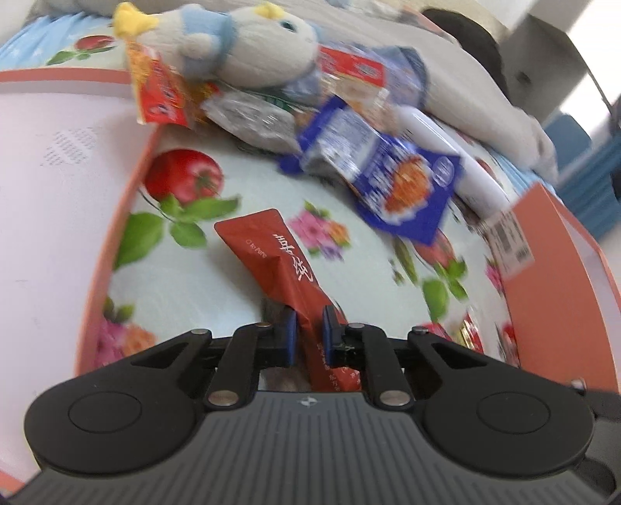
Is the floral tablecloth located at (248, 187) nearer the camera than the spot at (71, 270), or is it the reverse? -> spot at (71, 270)
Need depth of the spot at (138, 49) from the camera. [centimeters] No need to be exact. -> 16
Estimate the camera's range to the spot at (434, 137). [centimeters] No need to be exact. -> 36
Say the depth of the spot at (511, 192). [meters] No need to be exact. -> 0.53
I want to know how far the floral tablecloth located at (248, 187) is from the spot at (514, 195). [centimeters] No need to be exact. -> 57
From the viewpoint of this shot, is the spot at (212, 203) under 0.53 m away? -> Yes
